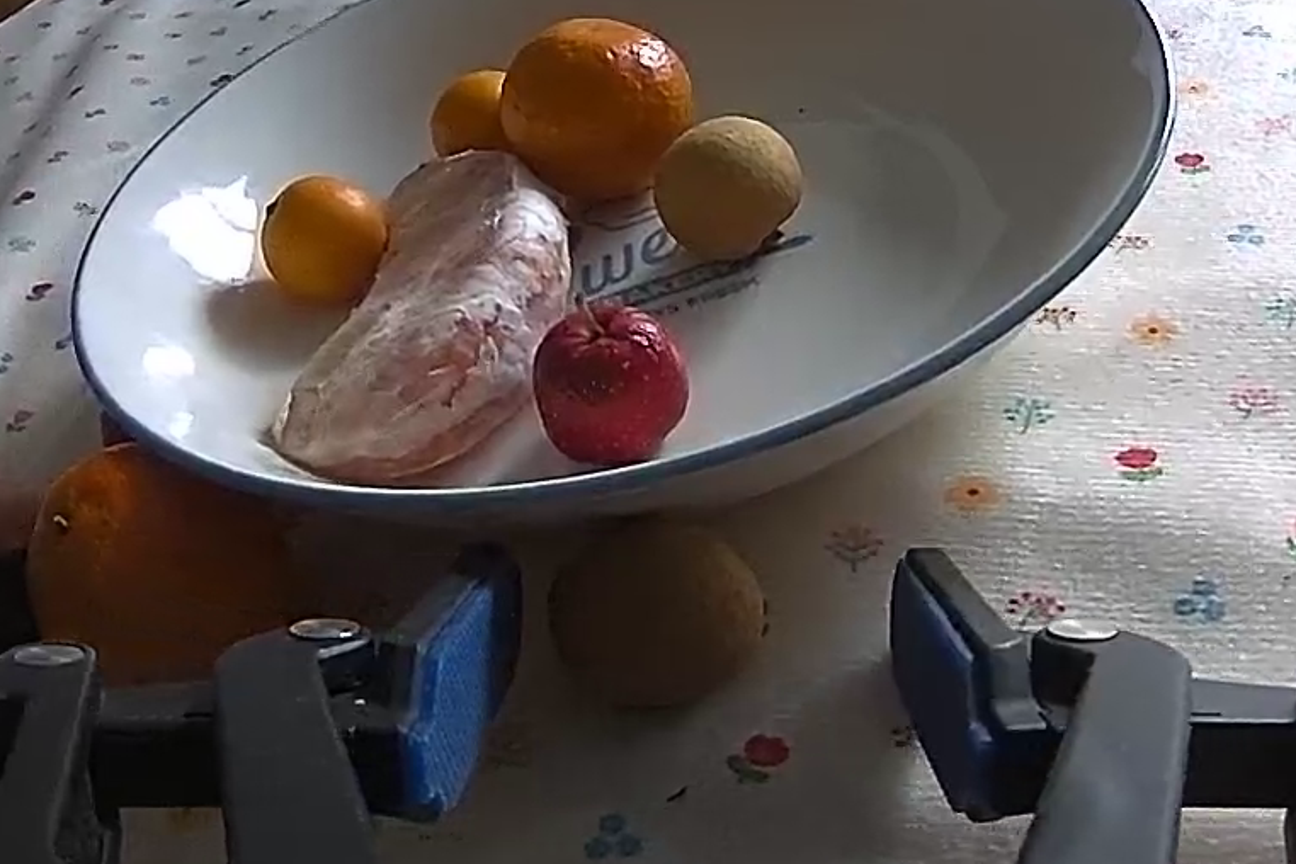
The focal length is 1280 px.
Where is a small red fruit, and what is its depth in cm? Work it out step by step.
Position in the image: (613, 395)
Opposite edges: (534, 391), (686, 377)
Size in pixels = sqrt((686 - 534)^2 + (391 - 377)^2) = 153 px
Physical size ≈ 2.3 cm
Depth = focal length * physical size / size in pixels = 1280 * 2.3 / 153 = 19.2 cm
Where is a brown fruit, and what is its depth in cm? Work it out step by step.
Position in the image: (660, 609)
Opposite edges: (573, 675), (734, 551)
Size in pixels = sqrt((734 - 573)^2 + (675 - 551)^2) = 203 px
Physical size ≈ 2.7 cm
Depth = focal length * physical size / size in pixels = 1280 * 2.7 / 203 = 17.0 cm
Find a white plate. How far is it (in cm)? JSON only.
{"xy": [963, 72], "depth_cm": 25.2}
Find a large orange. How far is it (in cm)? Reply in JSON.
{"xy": [594, 96], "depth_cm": 24.4}
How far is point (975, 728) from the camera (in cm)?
9.4
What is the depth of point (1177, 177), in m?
0.239
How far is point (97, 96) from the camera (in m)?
0.382
